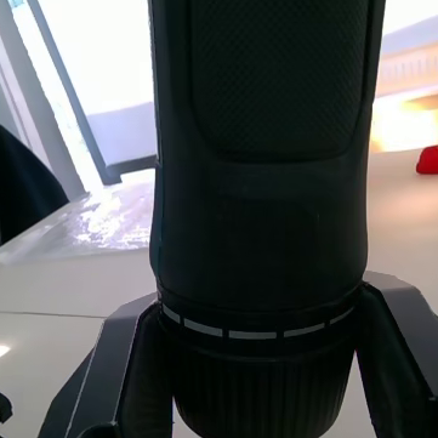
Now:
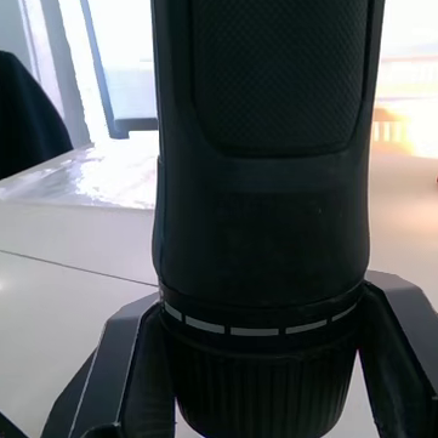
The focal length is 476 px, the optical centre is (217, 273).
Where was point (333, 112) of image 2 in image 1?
on the gripper
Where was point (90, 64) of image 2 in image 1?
[73, 120]
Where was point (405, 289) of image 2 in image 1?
on the gripper
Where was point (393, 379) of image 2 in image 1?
on the gripper
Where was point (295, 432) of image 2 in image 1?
on the gripper
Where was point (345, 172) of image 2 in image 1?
on the gripper
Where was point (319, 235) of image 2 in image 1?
on the gripper
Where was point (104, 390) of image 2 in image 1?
on the gripper
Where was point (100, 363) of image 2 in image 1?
on the gripper
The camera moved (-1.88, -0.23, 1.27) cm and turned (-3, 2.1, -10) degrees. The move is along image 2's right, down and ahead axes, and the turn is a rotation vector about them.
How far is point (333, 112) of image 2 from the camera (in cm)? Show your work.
In image 1: it moves with the camera, so can't triangulate
Depth by eye ≈ 6.5 cm
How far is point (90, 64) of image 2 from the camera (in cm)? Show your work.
In image 1: (73, 120)
Lens distortion: small
Corrected for the turn = (73, 120) rotated by (3, -2.1, 10) degrees = (83, 65)
Shift in x = 83 − 90 = -7 px, too small to triangulate
Depth by eye ≈ 103.7 cm
